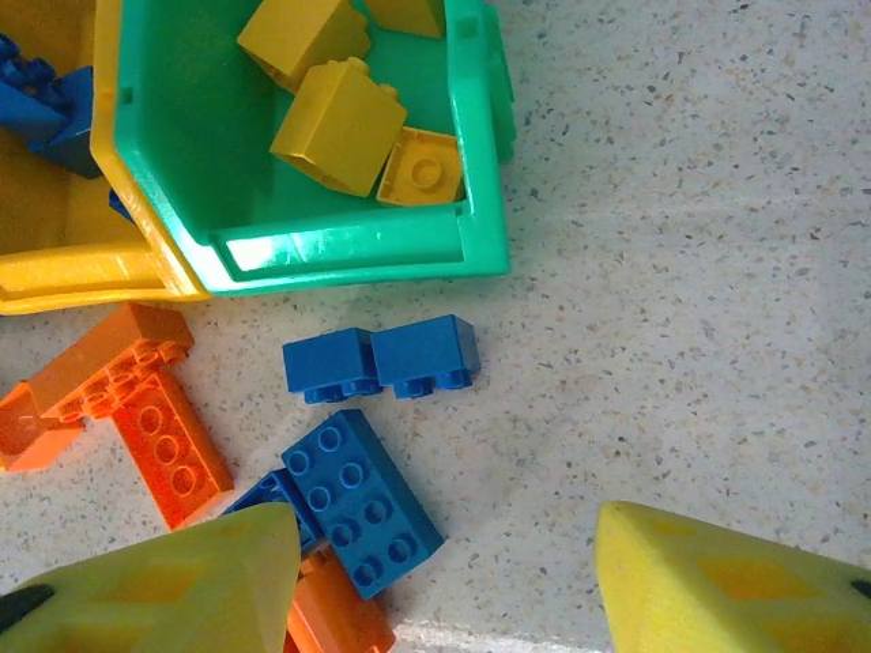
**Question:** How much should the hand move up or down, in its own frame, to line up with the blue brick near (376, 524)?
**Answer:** down by 74 millimeters

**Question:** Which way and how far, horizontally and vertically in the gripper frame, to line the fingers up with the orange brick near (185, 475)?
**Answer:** left by 113 millimeters / down by 88 millimeters

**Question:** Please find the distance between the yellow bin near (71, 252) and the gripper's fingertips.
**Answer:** 204 millimeters

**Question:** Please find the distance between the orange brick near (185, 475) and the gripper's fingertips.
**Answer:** 183 millimeters

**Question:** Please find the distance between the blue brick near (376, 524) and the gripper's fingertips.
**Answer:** 106 millimeters

